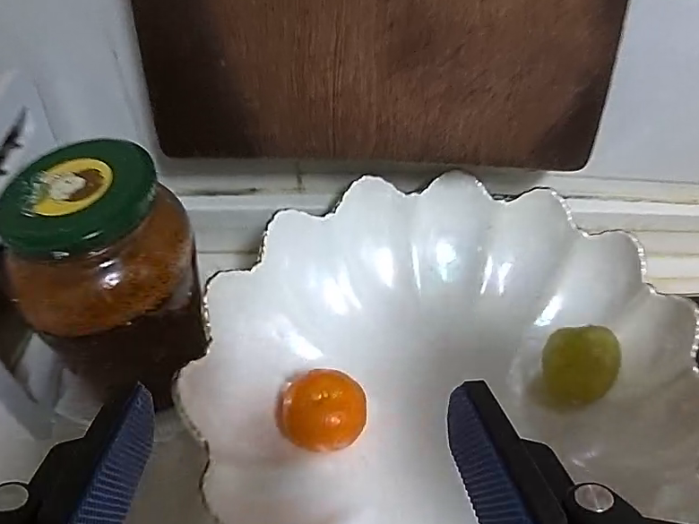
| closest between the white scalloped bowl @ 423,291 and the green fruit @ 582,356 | The green fruit. |
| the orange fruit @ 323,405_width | 45mm. |
